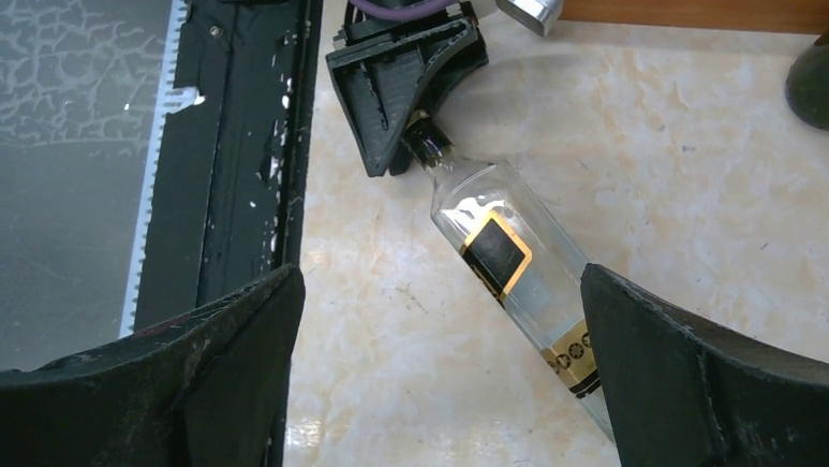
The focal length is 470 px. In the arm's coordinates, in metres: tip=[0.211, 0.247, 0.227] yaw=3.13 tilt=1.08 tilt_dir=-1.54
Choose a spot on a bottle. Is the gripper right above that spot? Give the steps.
Bottle: at (513, 244)
Where the gripper would land: (471, 297)
Error right in the picture ≈ 0.030 m
Error up in the picture ≈ 0.031 m
Picture right, in the arm's axes = (cos(yaw), sin(yaw)) = (cos(3.13), sin(3.13)) = (-1.000, 0.012)
Picture up, in the arm's axes = (-sin(yaw), cos(yaw)) = (-0.012, -1.000)
Move = error right * picture right + error up * picture up = 0.030 * (-1.000, 0.012) + 0.031 * (-0.012, -1.000) = (-0.030, -0.031) m
Target = tip + move = (0.211, 0.247) + (-0.030, -0.031) = (0.181, 0.216) m
Length of the move = sqrt((-0.030)^2 + (-0.031)^2) = 0.043 m
Lined up (within 0.02 m)? 0.043 >= 0.02, so no
